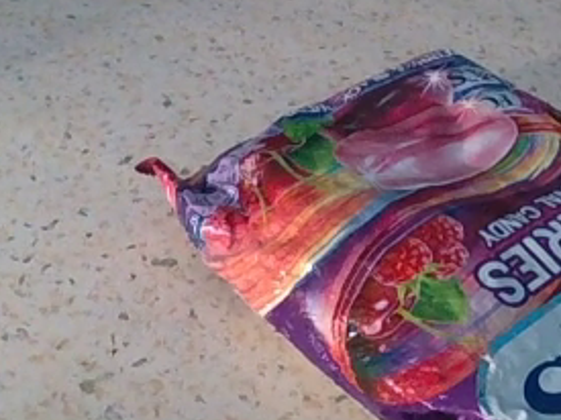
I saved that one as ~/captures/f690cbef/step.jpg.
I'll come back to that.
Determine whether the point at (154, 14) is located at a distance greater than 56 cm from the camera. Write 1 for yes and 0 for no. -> 0
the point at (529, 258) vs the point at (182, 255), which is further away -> The point at (182, 255).
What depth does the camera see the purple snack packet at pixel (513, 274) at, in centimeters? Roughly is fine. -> 17 cm.
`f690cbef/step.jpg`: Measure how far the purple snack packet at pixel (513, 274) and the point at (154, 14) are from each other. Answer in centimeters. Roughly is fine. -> 20 cm.
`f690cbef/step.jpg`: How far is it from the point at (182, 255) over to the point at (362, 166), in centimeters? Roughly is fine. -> 6 cm.
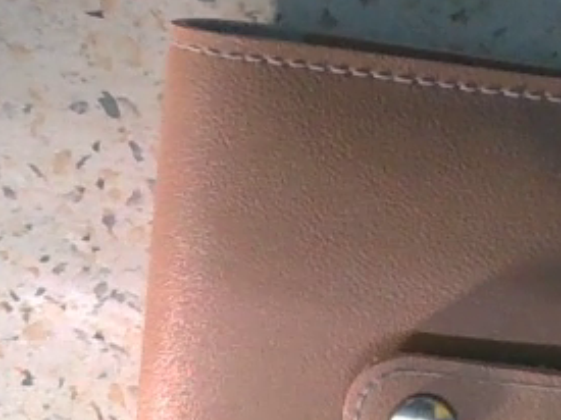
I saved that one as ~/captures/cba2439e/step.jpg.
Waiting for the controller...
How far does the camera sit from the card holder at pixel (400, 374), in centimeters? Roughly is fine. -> 12 cm.
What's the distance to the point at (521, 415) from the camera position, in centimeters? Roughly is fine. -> 12 cm.
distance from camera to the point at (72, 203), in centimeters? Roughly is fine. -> 15 cm.
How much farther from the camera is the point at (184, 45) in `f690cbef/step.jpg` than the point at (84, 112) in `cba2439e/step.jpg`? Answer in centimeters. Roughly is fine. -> 16 cm.
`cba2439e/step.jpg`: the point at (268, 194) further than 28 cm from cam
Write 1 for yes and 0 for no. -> 0
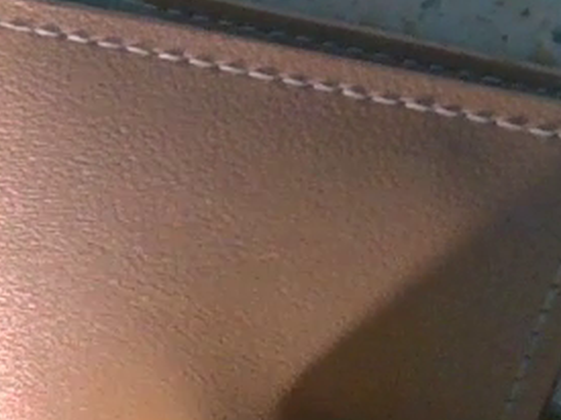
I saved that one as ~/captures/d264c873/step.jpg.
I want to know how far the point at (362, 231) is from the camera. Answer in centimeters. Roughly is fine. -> 8 cm.
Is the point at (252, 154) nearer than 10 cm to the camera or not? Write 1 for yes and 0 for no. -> 1
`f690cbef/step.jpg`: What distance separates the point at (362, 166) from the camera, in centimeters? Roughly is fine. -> 20 cm.
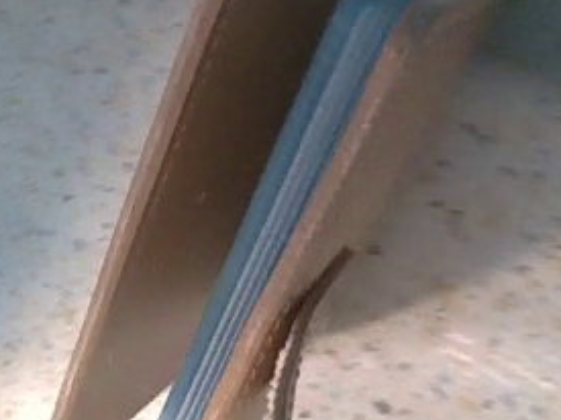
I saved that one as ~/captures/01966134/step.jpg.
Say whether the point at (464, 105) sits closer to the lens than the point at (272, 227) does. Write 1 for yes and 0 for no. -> 0
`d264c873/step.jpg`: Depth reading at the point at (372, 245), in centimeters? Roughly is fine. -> 8 cm.
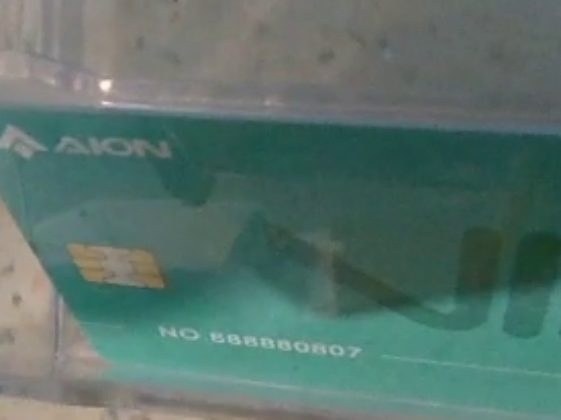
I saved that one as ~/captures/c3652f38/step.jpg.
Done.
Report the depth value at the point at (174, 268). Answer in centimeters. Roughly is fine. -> 9 cm.
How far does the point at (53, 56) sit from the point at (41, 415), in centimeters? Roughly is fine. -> 6 cm.
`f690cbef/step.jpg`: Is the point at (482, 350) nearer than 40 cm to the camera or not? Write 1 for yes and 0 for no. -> 1
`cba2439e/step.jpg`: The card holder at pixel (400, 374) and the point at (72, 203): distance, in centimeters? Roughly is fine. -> 7 cm.
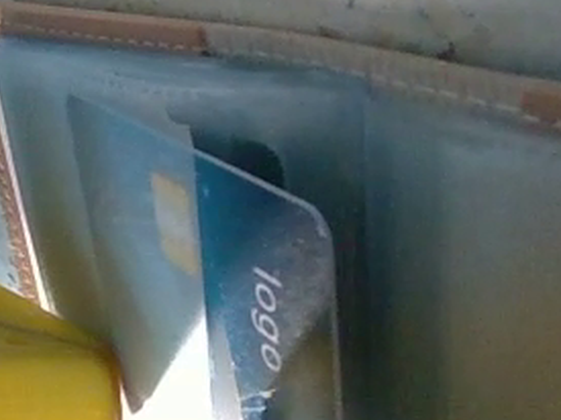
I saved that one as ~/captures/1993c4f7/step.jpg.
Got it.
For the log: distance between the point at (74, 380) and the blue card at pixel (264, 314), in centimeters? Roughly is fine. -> 4 cm.
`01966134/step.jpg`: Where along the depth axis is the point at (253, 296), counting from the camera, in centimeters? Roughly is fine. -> 9 cm.
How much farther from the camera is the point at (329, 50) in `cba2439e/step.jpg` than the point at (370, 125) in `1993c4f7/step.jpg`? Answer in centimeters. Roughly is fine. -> 3 cm.
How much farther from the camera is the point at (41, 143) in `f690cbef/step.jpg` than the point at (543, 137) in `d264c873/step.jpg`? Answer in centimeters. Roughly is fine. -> 19 cm.
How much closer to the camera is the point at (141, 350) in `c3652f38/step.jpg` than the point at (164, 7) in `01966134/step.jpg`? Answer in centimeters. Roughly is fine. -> 9 cm.
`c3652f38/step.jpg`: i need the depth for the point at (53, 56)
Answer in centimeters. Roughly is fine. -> 12 cm.
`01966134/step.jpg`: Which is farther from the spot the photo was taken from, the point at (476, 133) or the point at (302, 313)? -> The point at (476, 133).
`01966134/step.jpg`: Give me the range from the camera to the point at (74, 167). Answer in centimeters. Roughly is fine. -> 23 cm.
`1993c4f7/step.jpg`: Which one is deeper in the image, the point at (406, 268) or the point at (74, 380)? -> The point at (74, 380).
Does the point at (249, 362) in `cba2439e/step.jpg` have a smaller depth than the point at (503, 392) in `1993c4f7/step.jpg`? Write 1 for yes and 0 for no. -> 0
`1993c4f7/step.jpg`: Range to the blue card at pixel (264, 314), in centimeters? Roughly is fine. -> 9 cm.
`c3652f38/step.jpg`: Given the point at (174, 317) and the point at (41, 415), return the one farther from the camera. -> The point at (41, 415).
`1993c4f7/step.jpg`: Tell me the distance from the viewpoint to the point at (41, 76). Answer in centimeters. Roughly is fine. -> 11 cm.
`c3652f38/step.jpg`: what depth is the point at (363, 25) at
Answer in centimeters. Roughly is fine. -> 11 cm.
